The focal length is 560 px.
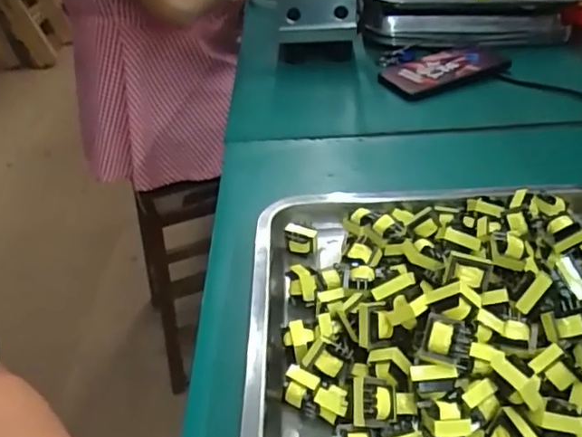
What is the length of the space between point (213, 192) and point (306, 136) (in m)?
0.445

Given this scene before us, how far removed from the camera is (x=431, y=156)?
563mm

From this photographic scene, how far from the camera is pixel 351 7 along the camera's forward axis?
712 millimetres

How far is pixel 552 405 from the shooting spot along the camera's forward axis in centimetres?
28.4

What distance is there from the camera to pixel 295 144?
574mm

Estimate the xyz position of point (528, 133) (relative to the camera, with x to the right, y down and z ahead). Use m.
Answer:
(0.250, -0.089, 0.577)

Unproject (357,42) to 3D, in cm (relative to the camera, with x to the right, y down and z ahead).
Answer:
(9.0, -23.8, 74.6)

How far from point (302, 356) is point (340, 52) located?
528 millimetres

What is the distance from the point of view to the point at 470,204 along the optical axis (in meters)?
0.424

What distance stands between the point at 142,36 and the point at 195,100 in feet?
0.429

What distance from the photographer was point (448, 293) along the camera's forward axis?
12.16 inches

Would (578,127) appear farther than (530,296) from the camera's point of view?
Yes

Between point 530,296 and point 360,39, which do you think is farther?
point 360,39

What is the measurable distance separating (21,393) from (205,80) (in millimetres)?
660

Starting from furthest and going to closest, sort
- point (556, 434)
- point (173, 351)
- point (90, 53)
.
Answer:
point (173, 351) → point (90, 53) → point (556, 434)

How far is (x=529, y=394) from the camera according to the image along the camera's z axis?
0.278 metres

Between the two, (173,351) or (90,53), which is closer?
(90,53)

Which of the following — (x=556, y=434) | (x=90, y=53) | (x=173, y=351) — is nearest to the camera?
(x=556, y=434)

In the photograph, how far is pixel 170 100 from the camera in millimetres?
927

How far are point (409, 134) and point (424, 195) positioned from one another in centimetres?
14.8

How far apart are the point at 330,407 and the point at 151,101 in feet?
2.353

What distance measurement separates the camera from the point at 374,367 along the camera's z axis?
0.325 meters

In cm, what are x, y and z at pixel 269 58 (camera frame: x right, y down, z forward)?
(-3.1, -22.5, 77.6)
